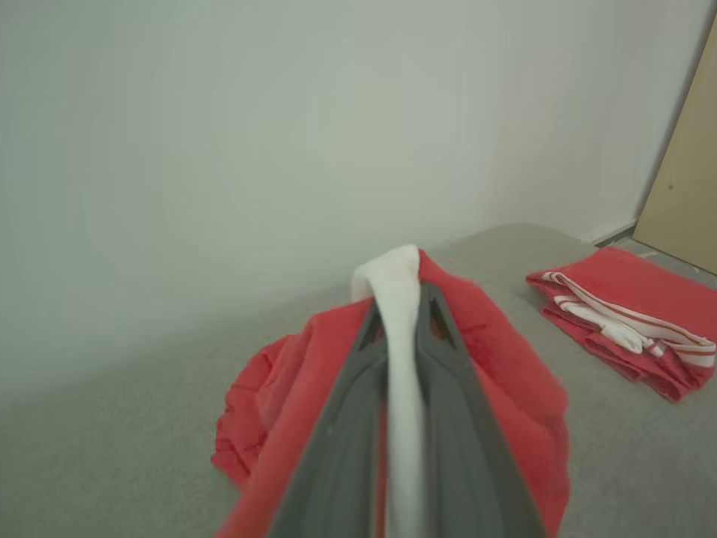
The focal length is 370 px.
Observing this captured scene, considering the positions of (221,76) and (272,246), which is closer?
(221,76)

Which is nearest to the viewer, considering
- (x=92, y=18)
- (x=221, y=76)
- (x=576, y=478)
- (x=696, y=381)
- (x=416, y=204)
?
(x=576, y=478)

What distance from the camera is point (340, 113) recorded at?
50.2 centimetres

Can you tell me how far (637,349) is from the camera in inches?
11.70

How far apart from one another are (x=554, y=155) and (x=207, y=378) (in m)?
0.811

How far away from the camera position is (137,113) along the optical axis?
396 mm

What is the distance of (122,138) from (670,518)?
570mm

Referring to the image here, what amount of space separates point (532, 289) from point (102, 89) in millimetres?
493

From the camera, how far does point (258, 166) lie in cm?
47.9

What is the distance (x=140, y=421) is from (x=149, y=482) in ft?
0.185

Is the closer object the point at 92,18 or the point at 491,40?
the point at 92,18

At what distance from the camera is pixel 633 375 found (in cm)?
28.9

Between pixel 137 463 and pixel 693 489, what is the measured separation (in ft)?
1.264

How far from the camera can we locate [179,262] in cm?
48.1

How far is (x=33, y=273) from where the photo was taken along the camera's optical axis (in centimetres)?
40.8

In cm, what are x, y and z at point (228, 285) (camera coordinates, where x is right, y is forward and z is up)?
(-17.9, 52.6, -2.4)

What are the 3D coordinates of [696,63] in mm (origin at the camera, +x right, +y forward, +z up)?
(987, 937, 611)

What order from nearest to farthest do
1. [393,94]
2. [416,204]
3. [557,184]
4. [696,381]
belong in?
[696,381] < [393,94] < [416,204] < [557,184]

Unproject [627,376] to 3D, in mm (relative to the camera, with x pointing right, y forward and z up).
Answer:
(239, 290, -95)

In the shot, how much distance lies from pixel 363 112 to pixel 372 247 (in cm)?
21.3

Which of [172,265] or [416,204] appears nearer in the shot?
[172,265]

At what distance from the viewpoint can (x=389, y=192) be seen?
59.6 cm

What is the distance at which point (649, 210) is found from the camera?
1.093m
